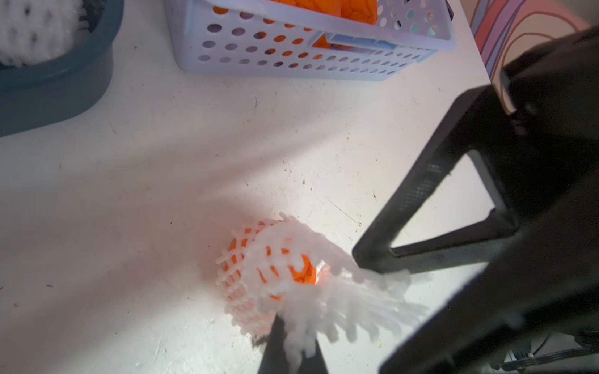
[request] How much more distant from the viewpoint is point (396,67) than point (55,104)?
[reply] The gap is 15 centimetres.
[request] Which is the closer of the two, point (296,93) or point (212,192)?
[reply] Point (212,192) is nearer the lens.
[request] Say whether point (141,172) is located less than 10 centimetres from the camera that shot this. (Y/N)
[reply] N.
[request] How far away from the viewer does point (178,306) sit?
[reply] 15 centimetres or so.
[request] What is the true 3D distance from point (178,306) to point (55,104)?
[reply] It comes to 12 centimetres.
